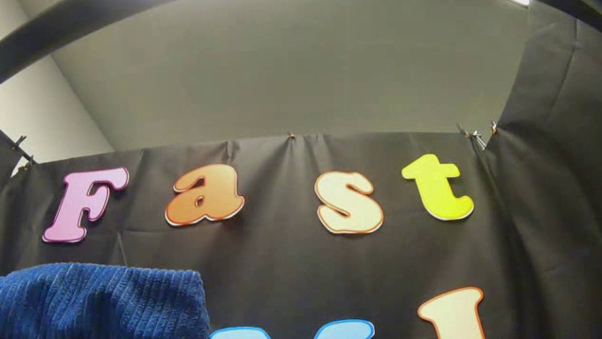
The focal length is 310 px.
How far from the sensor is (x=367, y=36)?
188.7 cm

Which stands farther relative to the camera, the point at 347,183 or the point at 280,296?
the point at 347,183

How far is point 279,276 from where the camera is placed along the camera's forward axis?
0.656m

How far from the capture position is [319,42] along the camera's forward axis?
1.919m

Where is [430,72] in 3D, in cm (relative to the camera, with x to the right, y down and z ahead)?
(103.4, -87.5, 213.0)

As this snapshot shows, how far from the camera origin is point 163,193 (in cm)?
84.3

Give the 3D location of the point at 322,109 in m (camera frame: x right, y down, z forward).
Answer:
(0.184, -0.545, 2.408)

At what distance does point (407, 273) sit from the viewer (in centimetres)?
66.3

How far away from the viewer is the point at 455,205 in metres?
0.815

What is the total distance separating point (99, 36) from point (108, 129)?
3.370ft

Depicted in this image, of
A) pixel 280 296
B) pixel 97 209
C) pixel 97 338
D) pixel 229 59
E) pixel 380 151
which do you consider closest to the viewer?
pixel 97 338

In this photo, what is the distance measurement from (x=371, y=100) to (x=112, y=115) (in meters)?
2.117

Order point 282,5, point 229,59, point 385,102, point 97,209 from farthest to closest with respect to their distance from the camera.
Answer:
point 385,102 > point 229,59 > point 282,5 > point 97,209

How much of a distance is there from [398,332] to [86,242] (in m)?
0.862

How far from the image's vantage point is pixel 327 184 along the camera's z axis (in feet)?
2.867

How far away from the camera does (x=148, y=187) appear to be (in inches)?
33.81

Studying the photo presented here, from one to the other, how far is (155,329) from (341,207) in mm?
743

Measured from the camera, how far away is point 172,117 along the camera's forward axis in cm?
233.1

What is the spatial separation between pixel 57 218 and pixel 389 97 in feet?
7.652

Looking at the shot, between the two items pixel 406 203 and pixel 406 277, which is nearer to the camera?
pixel 406 277

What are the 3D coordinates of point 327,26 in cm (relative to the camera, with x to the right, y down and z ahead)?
(23.0, -107.1, 181.3)

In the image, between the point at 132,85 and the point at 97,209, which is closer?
the point at 97,209

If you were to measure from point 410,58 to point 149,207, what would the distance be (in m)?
2.072
